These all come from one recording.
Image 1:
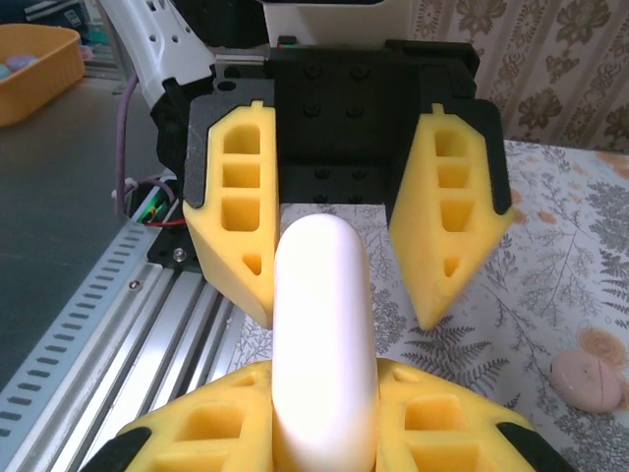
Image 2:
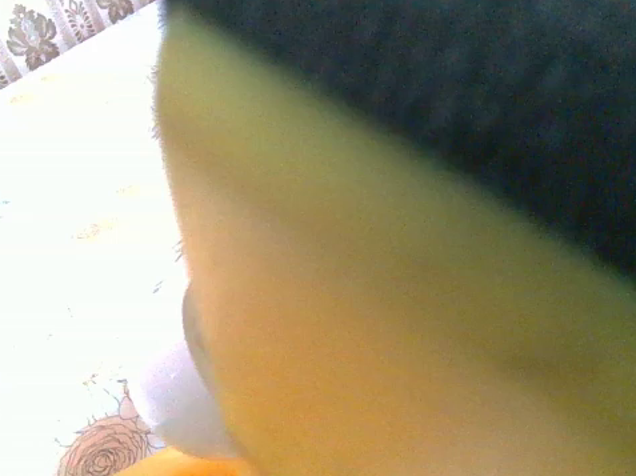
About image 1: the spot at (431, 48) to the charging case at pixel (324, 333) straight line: 12.2 centimetres.
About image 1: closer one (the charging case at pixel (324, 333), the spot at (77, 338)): The charging case at pixel (324, 333).
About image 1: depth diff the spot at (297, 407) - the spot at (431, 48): -7.7 centimetres.
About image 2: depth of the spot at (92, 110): 49.3 centimetres.
